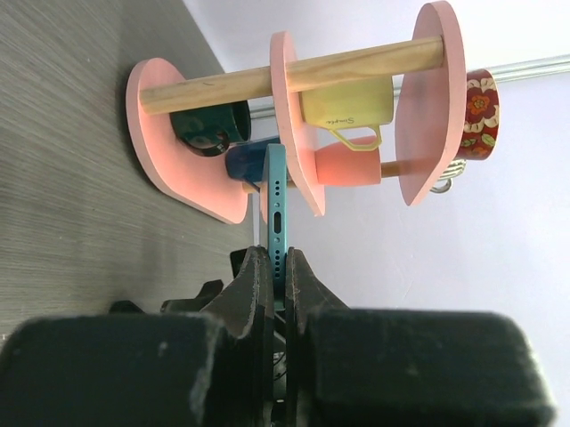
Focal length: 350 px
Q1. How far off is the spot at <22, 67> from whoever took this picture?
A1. 27.2 cm.

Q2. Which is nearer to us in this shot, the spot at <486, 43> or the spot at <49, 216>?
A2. The spot at <49, 216>.

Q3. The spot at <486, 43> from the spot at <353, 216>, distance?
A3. 48.6 cm.

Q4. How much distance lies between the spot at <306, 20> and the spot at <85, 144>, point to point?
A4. 53.0 cm.

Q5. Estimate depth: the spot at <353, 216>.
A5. 87.3 cm.

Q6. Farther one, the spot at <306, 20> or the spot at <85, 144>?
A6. The spot at <306, 20>.

